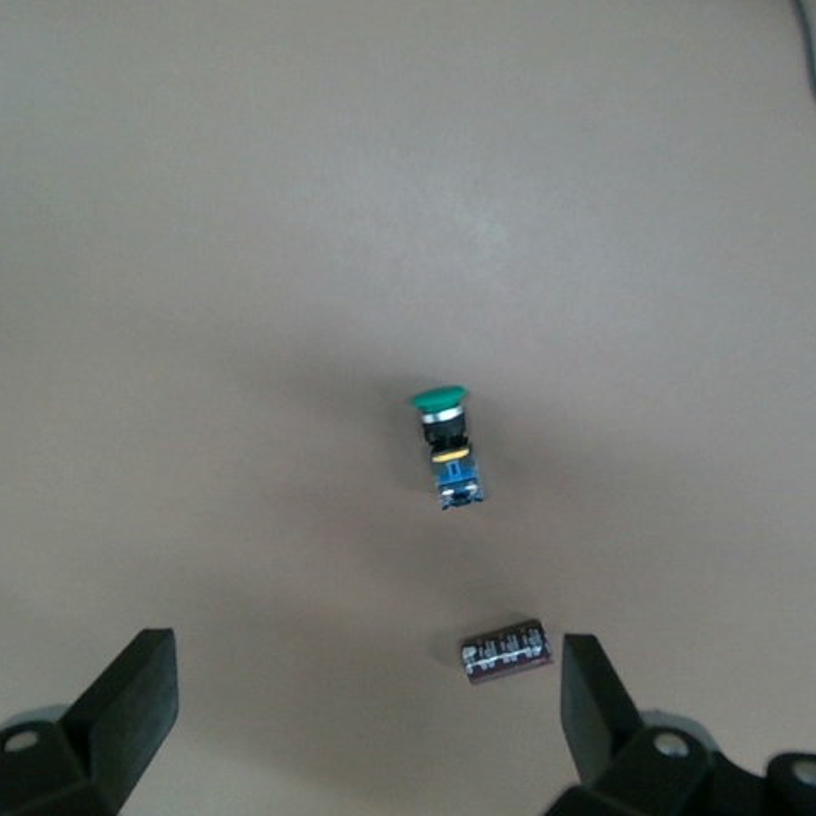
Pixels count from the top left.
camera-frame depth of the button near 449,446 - 44.1 cm
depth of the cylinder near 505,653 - 47.0 cm
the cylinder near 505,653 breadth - 3.0 cm
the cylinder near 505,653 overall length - 6.2 cm
